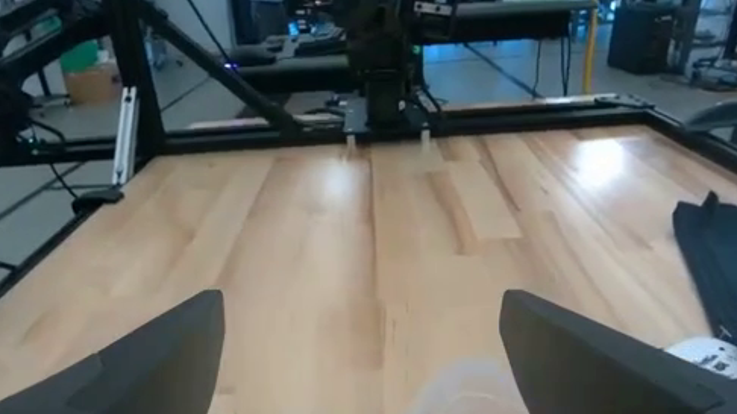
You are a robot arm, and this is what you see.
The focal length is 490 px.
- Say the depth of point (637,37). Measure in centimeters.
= 397.7
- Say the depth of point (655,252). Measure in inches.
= 16.8
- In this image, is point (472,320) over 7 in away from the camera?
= Yes.
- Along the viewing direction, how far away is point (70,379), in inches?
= 2.4
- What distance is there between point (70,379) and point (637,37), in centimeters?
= 462.9
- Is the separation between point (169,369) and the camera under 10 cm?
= Yes.
